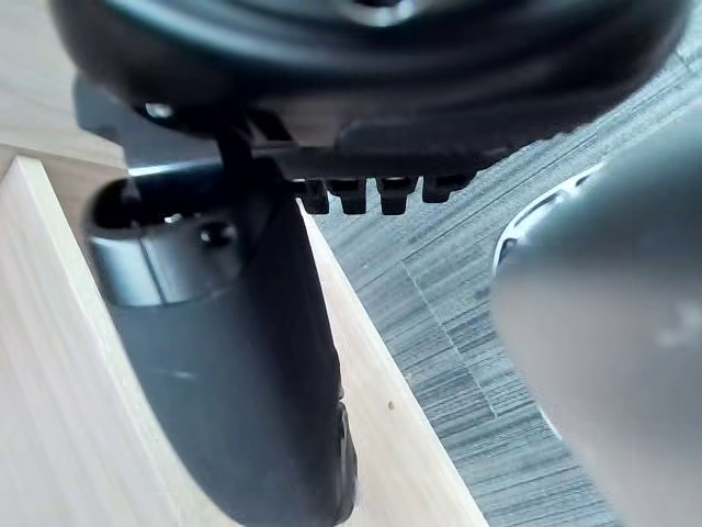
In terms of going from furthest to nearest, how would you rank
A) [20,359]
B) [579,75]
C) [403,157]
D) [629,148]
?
[629,148]
[20,359]
[403,157]
[579,75]

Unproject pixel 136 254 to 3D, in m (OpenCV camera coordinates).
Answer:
(-0.033, -0.002, 0.050)

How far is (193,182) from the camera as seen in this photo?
52 millimetres

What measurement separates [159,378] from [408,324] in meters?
0.59

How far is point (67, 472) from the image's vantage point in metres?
0.29

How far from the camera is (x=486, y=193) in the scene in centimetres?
56.2

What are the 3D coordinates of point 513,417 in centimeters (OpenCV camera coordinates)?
(26.7, 25.5, 56.6)

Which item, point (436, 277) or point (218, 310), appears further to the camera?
point (436, 277)

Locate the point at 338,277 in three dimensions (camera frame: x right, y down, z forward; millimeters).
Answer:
(-38, 18, 658)

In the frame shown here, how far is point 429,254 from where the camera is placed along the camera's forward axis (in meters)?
0.61

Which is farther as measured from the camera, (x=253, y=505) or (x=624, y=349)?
(x=624, y=349)

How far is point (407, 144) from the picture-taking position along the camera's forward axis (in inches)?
2.42

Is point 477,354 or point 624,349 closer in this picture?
point 624,349

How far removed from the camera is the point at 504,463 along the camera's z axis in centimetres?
57.7

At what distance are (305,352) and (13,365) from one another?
1.374 ft

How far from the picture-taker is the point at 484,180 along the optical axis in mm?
562

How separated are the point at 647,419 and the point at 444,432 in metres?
0.52

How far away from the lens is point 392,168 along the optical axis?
73mm

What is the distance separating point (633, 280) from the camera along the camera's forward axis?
0.526ft

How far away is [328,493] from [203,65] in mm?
101

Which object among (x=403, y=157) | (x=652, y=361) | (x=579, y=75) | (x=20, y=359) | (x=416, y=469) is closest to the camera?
(x=579, y=75)

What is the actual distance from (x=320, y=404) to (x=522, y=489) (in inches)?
26.16
